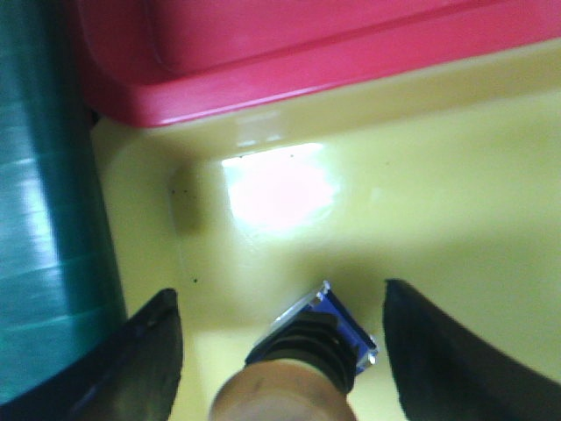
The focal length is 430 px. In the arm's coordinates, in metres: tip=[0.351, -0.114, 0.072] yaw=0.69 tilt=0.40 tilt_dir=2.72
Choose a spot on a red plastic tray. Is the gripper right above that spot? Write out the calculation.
Red plastic tray: at (162, 61)
Going straight down, the gripper lands at: (314, 278)
Error right in the picture ≈ -0.060 m
Error up in the picture ≈ 0.090 m
Picture right, in the arm's axes = (cos(yaw), sin(yaw)) = (cos(0.69), sin(0.69)) = (0.771, 0.637)
Picture up, in the arm's axes = (-sin(yaw), cos(yaw)) = (-0.637, 0.771)
Move = error right × picture right + error up × picture up = -0.060 × (0.771, 0.637) + 0.090 × (-0.637, 0.771) = (-0.104, 0.031) m
Target = tip + move = (0.351, -0.114) + (-0.104, 0.031) = (0.247, -0.083) m
Length of the move = √((-0.104)² + 0.031²) = 0.109 m
Lined up (within 0.02 m)? 0.109 ≥ 0.02, so no
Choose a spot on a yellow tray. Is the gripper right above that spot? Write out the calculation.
Yellow tray: at (417, 177)
Going straight down, the gripper lands at: (314, 278)
Error right in the picture ≈ 0.040 m
Error up in the picture ≈ 0.039 m
Picture right, in the arm's axes = (cos(yaw), sin(yaw)) = (cos(0.69), sin(0.69)) = (0.771, 0.637)
Picture up, in the arm's axes = (-sin(yaw), cos(yaw)) = (-0.637, 0.771)
Move = error right × picture right + error up × picture up = 0.040 × (0.771, 0.637) + 0.039 × (-0.637, 0.771) = (0.006, 0.056) m
Target = tip + move = (0.351, -0.114) + (0.006, 0.056) = (0.357, -0.058) m
Length of the move = √(0.006² + 0.056²) = 0.056 m
Lined up (within 0.02 m)? 0.056 ≥ 0.02, so no
